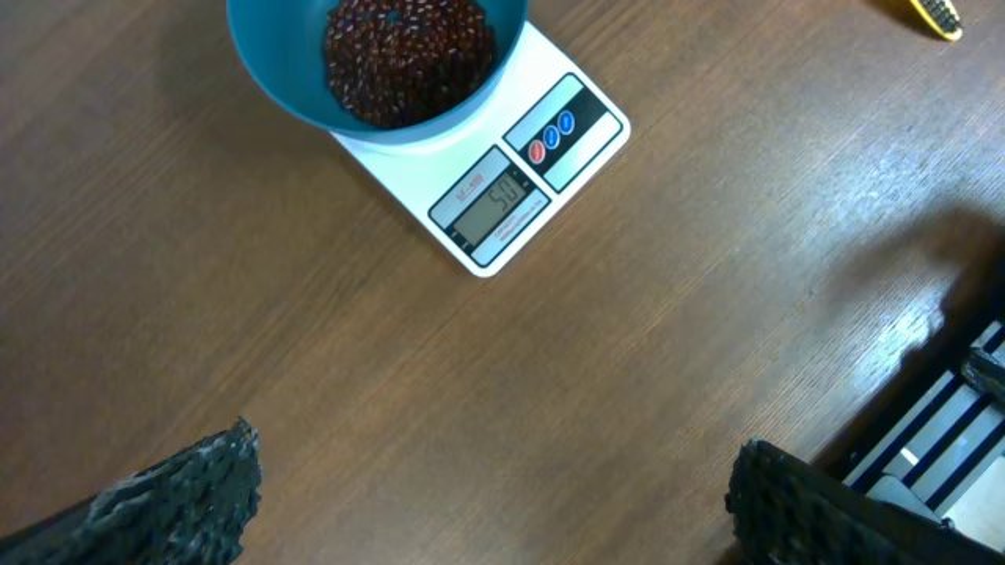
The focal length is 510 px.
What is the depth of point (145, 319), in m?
0.369
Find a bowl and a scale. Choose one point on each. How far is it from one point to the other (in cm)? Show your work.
Bowl: at (277, 25), depth: about 30.8 cm
Scale: at (482, 179), depth: about 35.0 cm
Offset in the image plane: about 15.0 cm
Depth offset = 35.0 - 30.8 = 4.2 cm
Straight-line distance = sqrt(offset in the image plane^2 + depth offset^2) = sqrt(15.0^2 + 4.2^2) = 15.6 cm
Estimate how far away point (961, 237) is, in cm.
36.0
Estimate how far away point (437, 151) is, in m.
0.349
